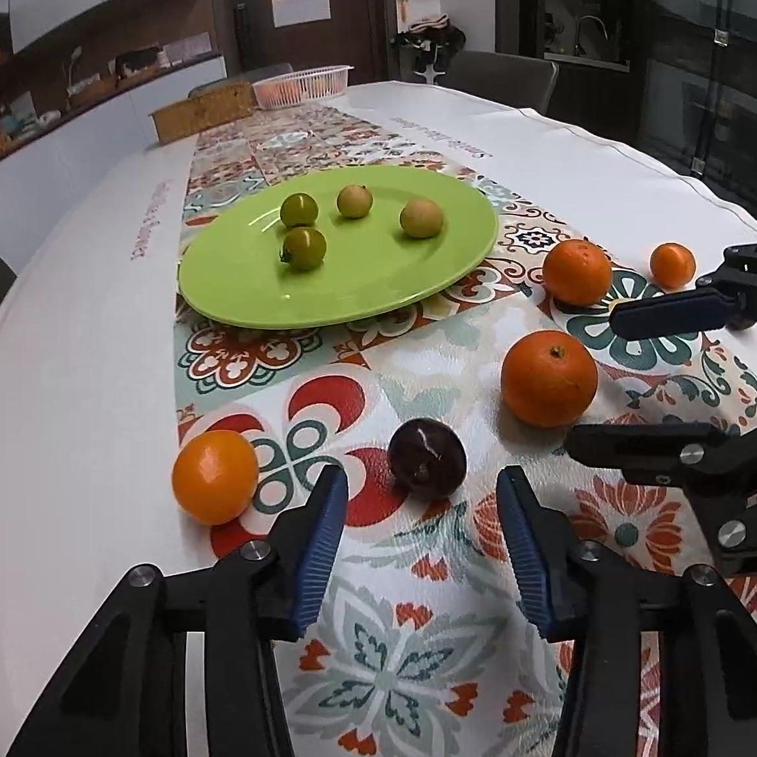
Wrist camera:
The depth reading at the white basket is 76.0 centimetres.
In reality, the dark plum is 2.9 centimetres wide.
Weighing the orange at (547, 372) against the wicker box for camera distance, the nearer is the orange.
